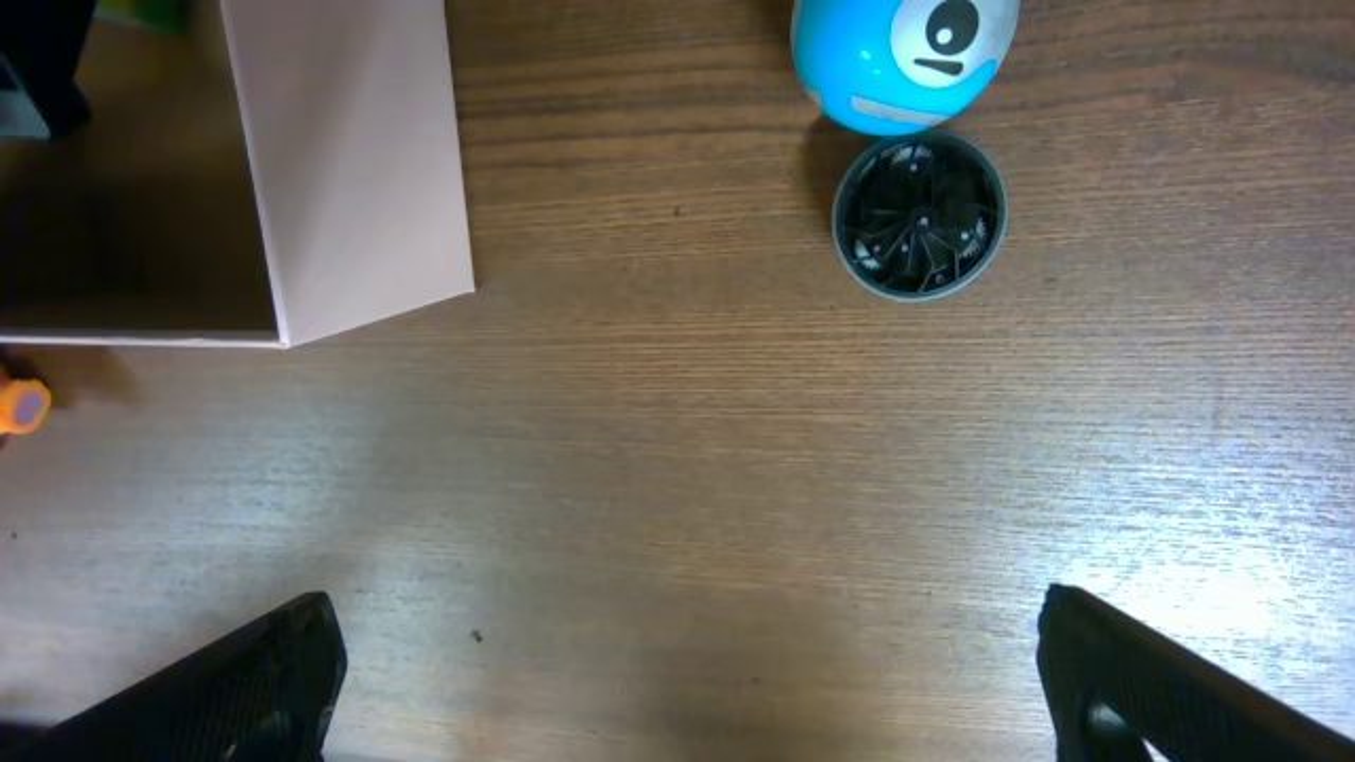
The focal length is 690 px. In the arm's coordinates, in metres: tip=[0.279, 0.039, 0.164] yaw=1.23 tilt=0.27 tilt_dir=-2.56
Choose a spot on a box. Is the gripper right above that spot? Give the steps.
Box: at (238, 219)
Spot straight below the gripper: (773, 350)
Error right in the picture: about -0.232 m
Error up in the picture: about 0.047 m
Picture right, in the arm's axes = (cos(yaw), sin(yaw)) = (cos(1.23), sin(1.23)) = (0.334, 0.942)
Picture up, in the arm's axes = (-sin(yaw), cos(yaw)) = (-0.942, 0.334)
Move = error right * picture right + error up * picture up = -0.232 * (0.334, 0.942) + 0.047 * (-0.942, 0.334) = (-0.122, -0.203) m
New position = tip + move = (0.279, 0.039) + (-0.122, -0.203) = (0.157, -0.164) m
Distance to move = sqrt((-0.122)^2 + (-0.203)^2) = 0.237 m
Lined up (within 0.02 m)? 0.237 >= 0.02, so no
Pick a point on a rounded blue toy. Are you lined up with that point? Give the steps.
Rounded blue toy: at (896, 56)
Spot straight below the gripper: (773, 350)
Error right in the picture: about 0.032 m
Error up in the picture: about 0.092 m
Picture right, in the arm's axes = (cos(yaw), sin(yaw)) = (cos(1.23), sin(1.23)) = (0.334, 0.942)
Picture up, in the arm's axes = (-sin(yaw), cos(yaw)) = (-0.942, 0.334)
Move = error right * picture right + error up * picture up = 0.032 * (0.334, 0.942) + 0.092 * (-0.942, 0.334) = (-0.076, 0.061) m
New position = tip + move = (0.279, 0.039) + (-0.076, 0.061) = (0.203, 0.100) m
Distance to move = sqrt((-0.076)^2 + 0.061^2) = 0.097 m
Lined up (within 0.02 m)? 0.097 >= 0.02, so no
